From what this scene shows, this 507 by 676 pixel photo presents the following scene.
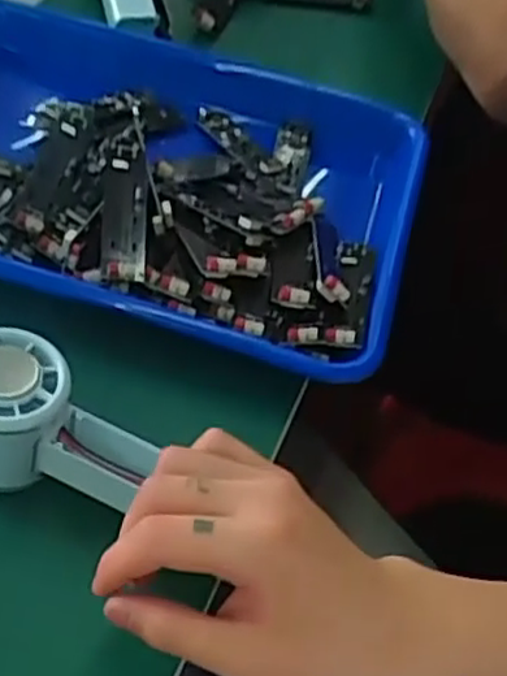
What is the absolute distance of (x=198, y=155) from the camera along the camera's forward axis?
0.58 m

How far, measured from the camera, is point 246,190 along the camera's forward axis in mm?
553

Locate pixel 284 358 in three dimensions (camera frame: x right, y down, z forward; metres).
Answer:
(0.015, 0.013, 0.460)

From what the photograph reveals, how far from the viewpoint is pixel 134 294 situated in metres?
0.46

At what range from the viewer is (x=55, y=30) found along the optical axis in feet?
2.04

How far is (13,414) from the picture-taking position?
14.17 inches

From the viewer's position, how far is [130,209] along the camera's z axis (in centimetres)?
49.5

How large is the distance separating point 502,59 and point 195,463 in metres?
0.36

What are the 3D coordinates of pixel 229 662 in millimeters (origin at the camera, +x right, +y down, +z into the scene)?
(-8, 125, 311)

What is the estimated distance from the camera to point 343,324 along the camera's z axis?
1.579 feet

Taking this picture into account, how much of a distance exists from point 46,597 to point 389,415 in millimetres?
517

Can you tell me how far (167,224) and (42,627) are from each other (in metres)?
0.24

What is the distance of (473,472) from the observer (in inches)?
35.31

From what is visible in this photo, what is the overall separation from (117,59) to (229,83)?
0.08 m

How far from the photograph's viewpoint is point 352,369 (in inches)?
18.05

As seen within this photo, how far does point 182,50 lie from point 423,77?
241 mm

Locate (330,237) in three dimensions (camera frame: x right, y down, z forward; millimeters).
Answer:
(42, -54, 530)
